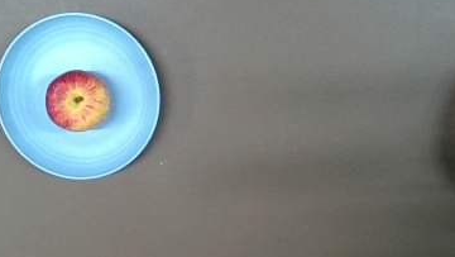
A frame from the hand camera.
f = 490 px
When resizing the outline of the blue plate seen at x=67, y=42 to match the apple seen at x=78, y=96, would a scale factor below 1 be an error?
no
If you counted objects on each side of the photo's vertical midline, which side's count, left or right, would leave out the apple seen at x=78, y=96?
right
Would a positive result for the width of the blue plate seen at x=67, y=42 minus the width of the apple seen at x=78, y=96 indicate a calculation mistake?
no
